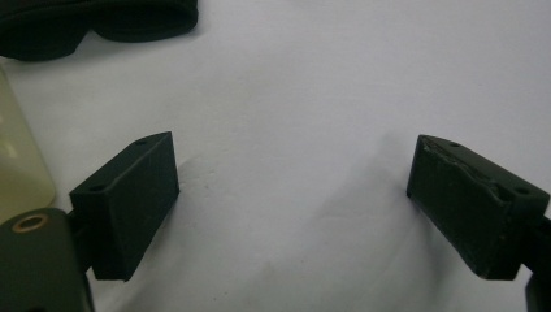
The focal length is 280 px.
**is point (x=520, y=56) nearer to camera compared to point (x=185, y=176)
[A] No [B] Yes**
A

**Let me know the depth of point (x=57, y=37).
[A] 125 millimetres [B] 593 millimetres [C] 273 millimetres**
A

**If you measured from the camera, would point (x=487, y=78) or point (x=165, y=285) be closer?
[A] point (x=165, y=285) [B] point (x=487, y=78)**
A

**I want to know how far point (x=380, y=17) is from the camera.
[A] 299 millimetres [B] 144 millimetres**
B

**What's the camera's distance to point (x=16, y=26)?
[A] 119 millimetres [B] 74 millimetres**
A

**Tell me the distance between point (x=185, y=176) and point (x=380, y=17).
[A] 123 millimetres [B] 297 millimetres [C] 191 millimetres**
A

